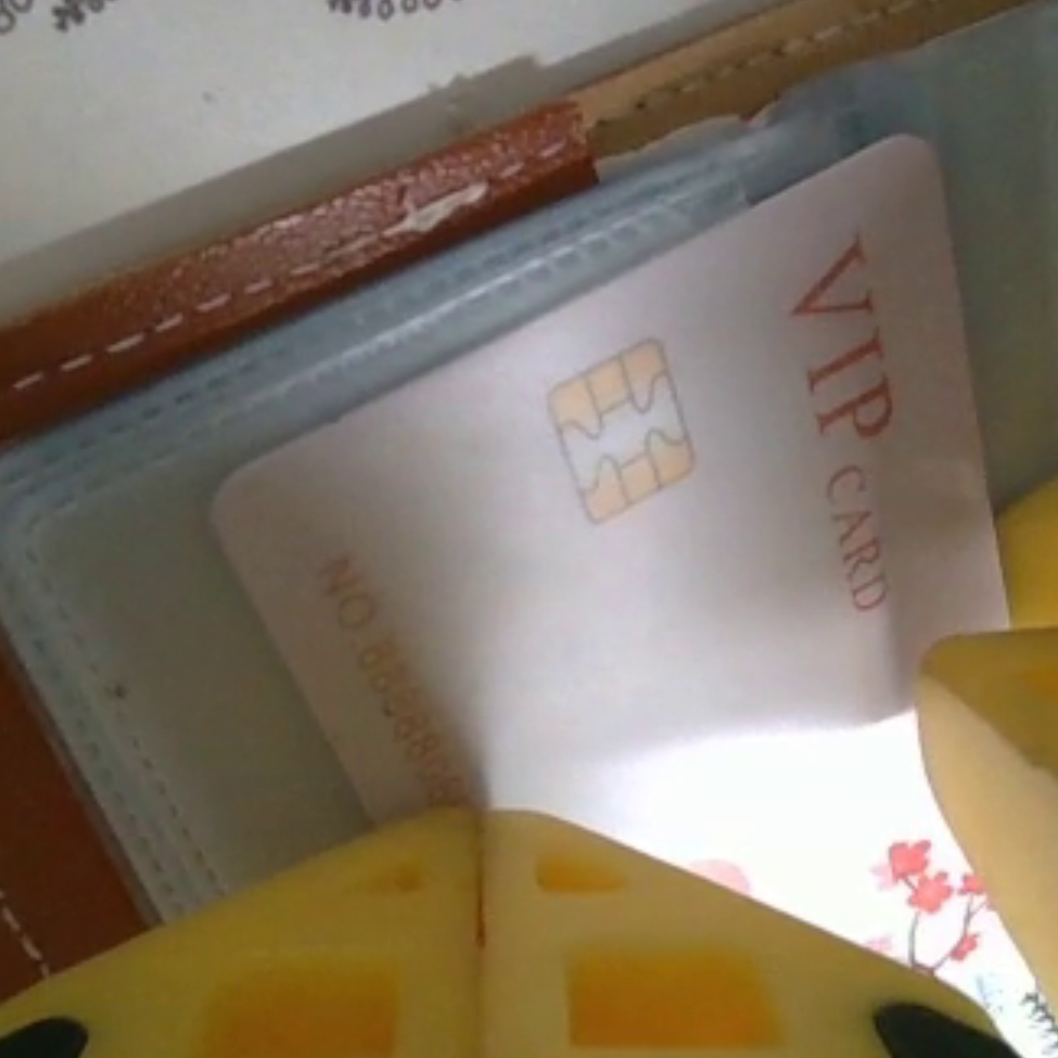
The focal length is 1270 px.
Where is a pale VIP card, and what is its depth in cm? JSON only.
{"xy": [626, 574], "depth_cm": 9.0}
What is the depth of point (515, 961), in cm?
6.9
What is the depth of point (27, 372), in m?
0.074
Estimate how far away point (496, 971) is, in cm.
6.8
